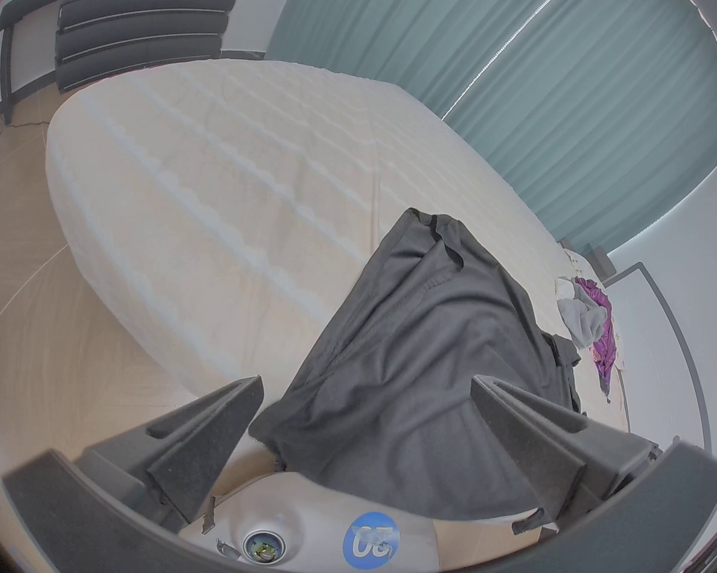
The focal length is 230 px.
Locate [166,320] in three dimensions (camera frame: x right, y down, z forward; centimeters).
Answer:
(-12.9, 2.4, 12.6)

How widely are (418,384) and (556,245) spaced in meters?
1.448

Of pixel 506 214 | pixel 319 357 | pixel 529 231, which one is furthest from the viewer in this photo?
pixel 529 231

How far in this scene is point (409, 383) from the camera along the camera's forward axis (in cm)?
17.2

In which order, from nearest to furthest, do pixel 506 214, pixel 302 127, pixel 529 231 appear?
pixel 302 127 → pixel 506 214 → pixel 529 231

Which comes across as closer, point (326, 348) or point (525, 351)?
point (326, 348)

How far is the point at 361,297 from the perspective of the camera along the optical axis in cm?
19.6

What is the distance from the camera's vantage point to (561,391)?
31.6cm

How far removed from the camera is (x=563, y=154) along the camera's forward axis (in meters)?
1.012

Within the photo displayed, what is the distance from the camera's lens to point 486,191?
64.8cm

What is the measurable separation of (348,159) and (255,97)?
0.633 feet

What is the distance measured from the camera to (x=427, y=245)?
0.929 ft

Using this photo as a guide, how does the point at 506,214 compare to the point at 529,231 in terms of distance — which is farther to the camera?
the point at 529,231

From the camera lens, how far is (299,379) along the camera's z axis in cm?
15.1

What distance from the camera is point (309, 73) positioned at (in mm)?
441

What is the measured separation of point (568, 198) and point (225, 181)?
1.972m

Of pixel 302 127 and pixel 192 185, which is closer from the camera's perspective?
pixel 192 185

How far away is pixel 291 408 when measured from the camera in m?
0.140

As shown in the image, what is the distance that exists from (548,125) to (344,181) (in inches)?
65.03

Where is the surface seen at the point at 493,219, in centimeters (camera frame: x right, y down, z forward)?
(35.5, -17.4, 52.4)

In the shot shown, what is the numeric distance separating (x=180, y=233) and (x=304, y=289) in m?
0.111

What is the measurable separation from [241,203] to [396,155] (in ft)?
1.067

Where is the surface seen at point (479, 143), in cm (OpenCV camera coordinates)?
(81.6, -96.2, 124.9)
